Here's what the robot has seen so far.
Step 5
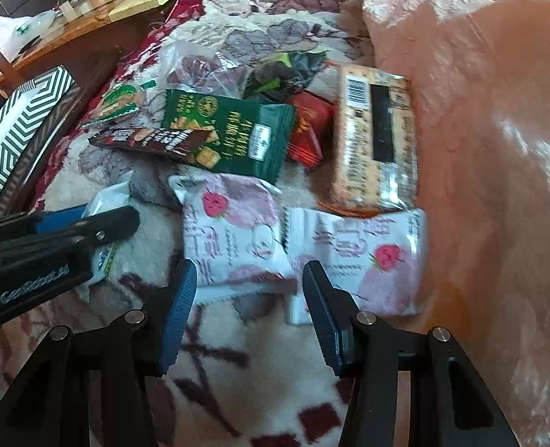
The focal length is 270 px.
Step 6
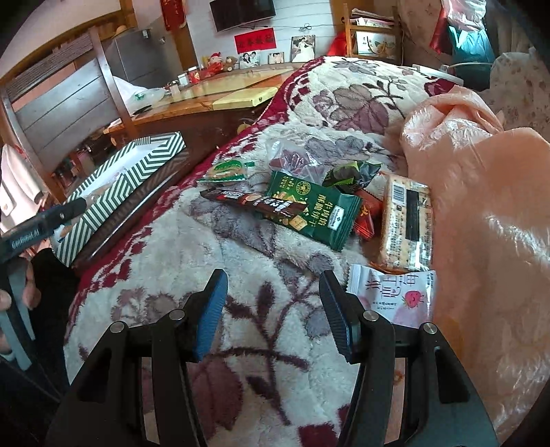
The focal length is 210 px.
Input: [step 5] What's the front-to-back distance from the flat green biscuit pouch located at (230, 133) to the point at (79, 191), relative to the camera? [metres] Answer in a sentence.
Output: The range offset of the point at (79, 191) beyond the flat green biscuit pouch located at (230, 133) is 0.030 meters.
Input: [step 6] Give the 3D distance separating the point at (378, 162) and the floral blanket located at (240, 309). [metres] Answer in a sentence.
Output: The Euclidean distance from the point at (378, 162) to the floral blanket located at (240, 309) measures 0.279 meters.
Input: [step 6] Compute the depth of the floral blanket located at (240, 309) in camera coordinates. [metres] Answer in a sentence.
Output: The picture puts the floral blanket located at (240, 309) at a depth of 0.162 meters.
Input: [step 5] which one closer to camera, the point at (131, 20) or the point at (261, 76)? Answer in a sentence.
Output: Out of the point at (131, 20) and the point at (261, 76), closest to the camera is the point at (261, 76).
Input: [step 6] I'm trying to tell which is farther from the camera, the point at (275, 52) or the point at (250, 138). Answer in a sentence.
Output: Measured from the camera, the farther of the point at (275, 52) and the point at (250, 138) is the point at (275, 52).
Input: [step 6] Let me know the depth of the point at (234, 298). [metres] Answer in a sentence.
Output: From the lens, the point at (234, 298) is about 0.169 meters away.
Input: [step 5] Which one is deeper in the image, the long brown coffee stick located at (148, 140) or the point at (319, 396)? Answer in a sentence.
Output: Comparing how far the point at (319, 396) and the long brown coffee stick located at (148, 140) are from the camera, the farther is the long brown coffee stick located at (148, 140).
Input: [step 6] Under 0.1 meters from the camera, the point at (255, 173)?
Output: no
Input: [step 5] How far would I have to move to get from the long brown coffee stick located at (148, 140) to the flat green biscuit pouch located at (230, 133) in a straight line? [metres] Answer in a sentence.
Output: Measured point to point, the long brown coffee stick located at (148, 140) and the flat green biscuit pouch located at (230, 133) are 0.053 meters apart.
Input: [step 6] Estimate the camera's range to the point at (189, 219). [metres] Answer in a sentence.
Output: From where the picture was taken, the point at (189, 219) is about 0.239 meters away.
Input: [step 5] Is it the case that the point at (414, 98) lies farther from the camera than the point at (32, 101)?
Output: no
